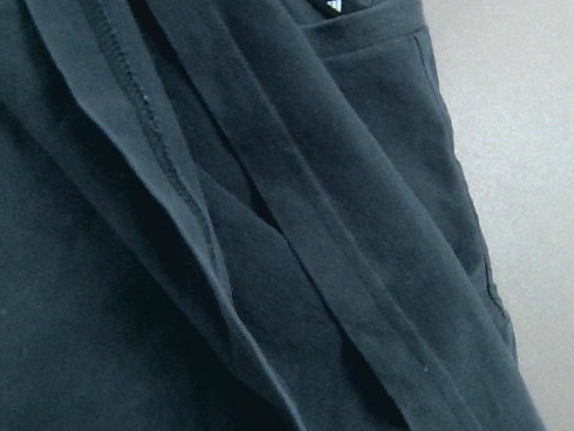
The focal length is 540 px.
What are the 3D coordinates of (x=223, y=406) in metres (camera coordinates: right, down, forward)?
(-0.022, 0.065, 0.181)

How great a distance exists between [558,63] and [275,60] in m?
0.159

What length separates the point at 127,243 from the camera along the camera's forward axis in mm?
182

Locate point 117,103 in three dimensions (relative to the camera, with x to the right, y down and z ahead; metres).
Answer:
(-0.054, -0.036, 0.173)

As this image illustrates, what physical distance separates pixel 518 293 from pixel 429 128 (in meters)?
0.083

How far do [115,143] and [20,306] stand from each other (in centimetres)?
6.1

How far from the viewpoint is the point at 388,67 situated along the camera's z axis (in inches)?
8.86

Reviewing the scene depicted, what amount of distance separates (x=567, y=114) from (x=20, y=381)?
265mm

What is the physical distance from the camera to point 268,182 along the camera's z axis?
203 mm

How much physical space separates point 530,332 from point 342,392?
9.6 cm

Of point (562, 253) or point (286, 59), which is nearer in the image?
point (286, 59)

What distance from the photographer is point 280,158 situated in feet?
0.665

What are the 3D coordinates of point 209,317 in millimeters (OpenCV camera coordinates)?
(-27, 35, 182)

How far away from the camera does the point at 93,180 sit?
0.593 feet

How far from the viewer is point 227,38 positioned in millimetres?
202

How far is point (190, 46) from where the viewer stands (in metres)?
0.201

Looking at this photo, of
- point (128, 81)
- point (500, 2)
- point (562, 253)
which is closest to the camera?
point (128, 81)

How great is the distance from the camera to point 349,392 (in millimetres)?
194

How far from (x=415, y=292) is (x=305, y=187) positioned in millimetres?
56

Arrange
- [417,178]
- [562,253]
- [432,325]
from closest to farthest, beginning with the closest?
[432,325] < [417,178] < [562,253]

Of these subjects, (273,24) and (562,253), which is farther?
(562,253)

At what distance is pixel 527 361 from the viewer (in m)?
0.233

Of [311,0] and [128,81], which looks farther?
[311,0]
